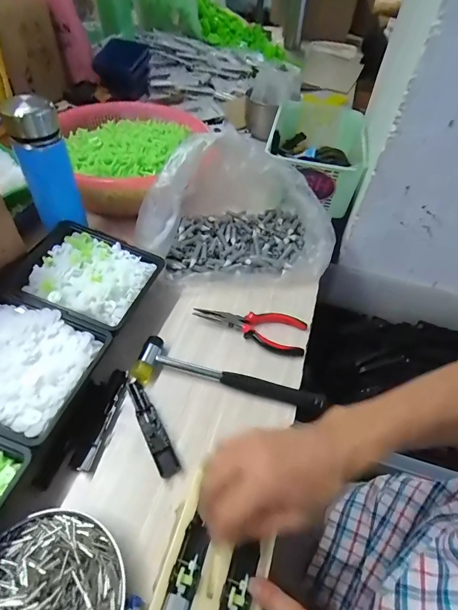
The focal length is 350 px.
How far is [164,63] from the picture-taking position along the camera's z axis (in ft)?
3.92

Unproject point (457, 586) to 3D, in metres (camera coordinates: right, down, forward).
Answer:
(0.194, 0.240, 0.300)

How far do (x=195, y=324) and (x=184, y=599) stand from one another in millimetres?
304

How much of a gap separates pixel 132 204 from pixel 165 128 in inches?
7.75

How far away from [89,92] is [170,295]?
2.694ft

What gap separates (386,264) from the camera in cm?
69.0

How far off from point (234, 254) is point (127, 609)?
46.5cm

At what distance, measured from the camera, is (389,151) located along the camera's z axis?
544 millimetres

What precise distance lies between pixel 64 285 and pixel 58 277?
0.044 feet

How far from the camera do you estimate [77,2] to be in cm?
152.2

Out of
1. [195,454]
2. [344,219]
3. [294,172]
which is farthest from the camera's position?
[344,219]

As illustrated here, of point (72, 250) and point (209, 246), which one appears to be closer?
point (72, 250)

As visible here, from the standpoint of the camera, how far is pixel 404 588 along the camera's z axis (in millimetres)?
326

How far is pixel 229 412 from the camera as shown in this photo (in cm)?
41.8

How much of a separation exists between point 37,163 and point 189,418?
0.39 metres

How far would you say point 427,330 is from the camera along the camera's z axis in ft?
2.38

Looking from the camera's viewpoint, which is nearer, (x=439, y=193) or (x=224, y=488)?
(x=224, y=488)

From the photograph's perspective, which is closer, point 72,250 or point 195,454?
point 195,454

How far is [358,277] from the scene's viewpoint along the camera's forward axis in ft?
2.39

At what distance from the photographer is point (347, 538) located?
43.0 cm

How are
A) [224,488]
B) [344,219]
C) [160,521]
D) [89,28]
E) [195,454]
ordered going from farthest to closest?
[89,28] > [344,219] > [195,454] > [160,521] > [224,488]

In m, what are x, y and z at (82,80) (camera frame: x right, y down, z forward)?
(-0.417, -0.639, 1.005)

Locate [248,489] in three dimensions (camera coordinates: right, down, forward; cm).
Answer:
(1.5, 14.4, 27.5)
